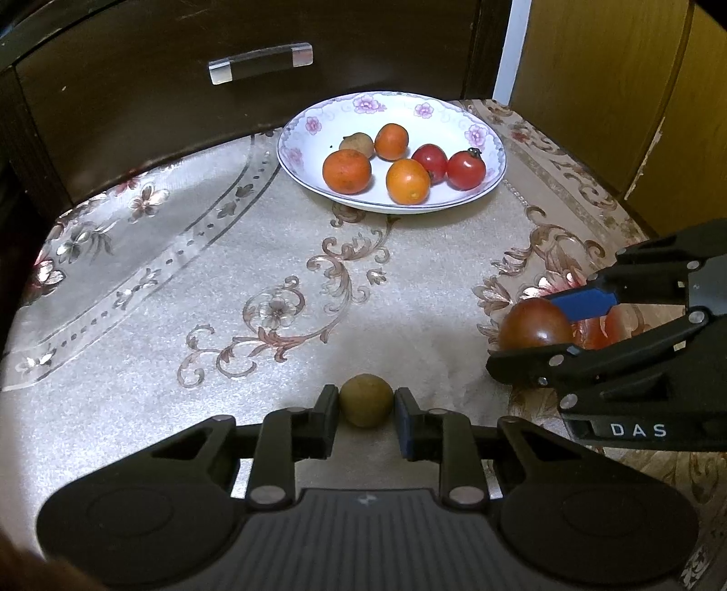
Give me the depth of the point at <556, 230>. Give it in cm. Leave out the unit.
23.6
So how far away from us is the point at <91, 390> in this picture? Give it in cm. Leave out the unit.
15.7
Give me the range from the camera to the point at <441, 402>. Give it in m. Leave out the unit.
0.170
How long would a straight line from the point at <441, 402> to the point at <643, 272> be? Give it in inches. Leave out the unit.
4.9
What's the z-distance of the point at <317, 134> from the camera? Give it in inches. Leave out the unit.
10.6
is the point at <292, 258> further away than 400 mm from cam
no
